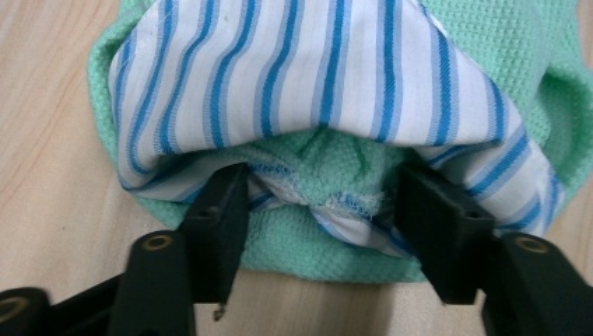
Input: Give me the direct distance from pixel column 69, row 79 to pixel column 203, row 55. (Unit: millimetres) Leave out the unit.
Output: 72
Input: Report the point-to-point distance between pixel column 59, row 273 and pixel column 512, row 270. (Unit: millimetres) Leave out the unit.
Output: 136
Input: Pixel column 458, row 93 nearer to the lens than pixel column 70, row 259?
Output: yes
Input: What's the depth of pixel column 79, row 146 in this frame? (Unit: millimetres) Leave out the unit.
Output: 115
